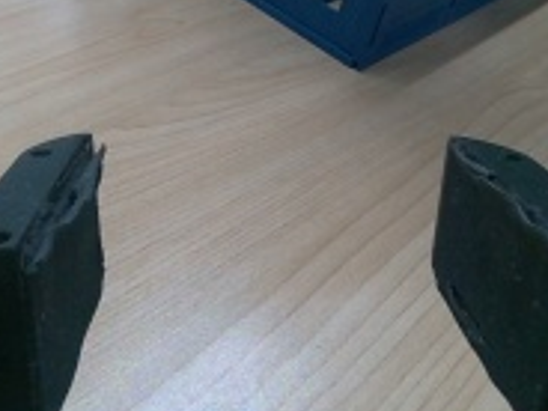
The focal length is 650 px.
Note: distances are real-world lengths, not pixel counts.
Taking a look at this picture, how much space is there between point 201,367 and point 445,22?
0.281 metres

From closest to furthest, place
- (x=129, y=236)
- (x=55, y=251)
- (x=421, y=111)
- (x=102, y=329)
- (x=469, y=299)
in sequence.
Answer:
(x=55, y=251) → (x=469, y=299) → (x=102, y=329) → (x=129, y=236) → (x=421, y=111)

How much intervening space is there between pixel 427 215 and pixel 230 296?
9.9 cm

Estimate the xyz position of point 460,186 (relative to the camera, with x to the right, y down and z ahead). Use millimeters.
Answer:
(29, -3, 103)

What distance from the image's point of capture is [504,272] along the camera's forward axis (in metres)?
0.092

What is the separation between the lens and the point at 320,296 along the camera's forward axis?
0.780ft

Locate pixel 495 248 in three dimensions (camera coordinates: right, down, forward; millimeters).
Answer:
(31, 6, 94)

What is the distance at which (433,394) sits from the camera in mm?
220

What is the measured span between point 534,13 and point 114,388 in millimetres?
377

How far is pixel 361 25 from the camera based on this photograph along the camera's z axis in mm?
333

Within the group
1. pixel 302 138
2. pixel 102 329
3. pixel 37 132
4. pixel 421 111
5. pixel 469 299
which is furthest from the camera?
pixel 421 111

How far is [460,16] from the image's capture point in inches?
16.18

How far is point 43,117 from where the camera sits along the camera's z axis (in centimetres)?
27.3

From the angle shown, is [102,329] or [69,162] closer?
[69,162]

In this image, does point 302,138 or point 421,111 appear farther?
point 421,111

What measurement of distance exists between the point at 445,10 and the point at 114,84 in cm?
20.4

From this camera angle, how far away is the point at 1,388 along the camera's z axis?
78mm

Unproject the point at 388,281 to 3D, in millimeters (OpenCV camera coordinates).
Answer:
(43, 29, 250)

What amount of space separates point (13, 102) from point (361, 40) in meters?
0.176

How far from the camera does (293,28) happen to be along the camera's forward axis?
0.361m

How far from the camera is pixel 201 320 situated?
0.723ft

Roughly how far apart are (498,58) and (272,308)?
9.48 inches

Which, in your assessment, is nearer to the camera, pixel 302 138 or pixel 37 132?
pixel 37 132
